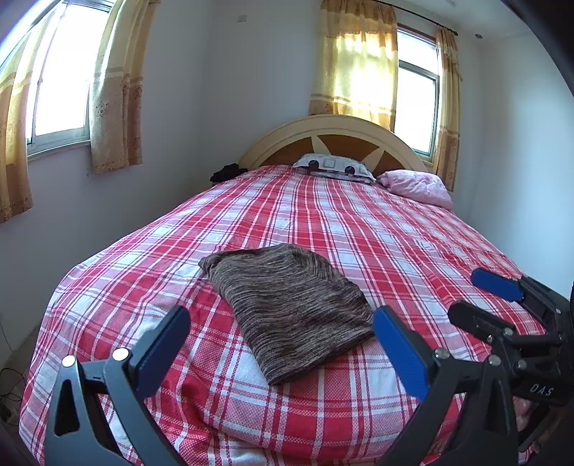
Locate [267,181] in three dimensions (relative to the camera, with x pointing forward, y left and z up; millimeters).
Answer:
(1173, 73, 343)

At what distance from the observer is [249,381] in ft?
0.70

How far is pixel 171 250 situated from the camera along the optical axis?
0.44m

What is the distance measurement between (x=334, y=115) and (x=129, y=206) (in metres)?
1.69

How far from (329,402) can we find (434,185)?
1693 mm

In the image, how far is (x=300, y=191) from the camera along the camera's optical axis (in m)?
1.04

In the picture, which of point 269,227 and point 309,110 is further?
point 309,110

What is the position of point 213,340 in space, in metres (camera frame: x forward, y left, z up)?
(0.258, 0.086, -0.125)

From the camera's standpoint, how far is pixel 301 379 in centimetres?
21.4

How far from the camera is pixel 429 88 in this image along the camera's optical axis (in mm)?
1330

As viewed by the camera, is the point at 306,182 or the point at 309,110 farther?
the point at 309,110

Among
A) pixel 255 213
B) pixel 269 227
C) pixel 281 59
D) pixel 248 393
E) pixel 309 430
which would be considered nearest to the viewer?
pixel 309 430

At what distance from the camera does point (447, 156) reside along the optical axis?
1.46 m

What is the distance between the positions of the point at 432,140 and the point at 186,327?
229.5cm

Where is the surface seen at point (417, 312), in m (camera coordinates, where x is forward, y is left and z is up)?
(0.329, -0.247, -0.123)

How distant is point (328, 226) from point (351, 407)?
1.720ft

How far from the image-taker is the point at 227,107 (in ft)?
5.65

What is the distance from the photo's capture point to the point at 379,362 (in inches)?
9.28

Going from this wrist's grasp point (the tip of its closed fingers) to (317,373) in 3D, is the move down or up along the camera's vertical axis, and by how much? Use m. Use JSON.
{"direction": "down", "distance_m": 0.115}

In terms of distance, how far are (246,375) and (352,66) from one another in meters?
2.12

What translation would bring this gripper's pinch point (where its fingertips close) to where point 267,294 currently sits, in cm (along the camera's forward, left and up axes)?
(16.9, 1.8, -3.4)

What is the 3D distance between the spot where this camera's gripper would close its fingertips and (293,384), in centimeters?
14.6

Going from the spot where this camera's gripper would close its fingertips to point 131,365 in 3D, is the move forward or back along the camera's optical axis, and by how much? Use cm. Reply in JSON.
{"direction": "back", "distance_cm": 7.5}

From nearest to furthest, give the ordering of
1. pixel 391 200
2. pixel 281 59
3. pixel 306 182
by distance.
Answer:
pixel 391 200
pixel 306 182
pixel 281 59

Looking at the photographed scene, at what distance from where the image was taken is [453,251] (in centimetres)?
59.0

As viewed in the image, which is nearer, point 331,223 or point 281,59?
point 331,223

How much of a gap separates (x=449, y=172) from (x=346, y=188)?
1.25 m
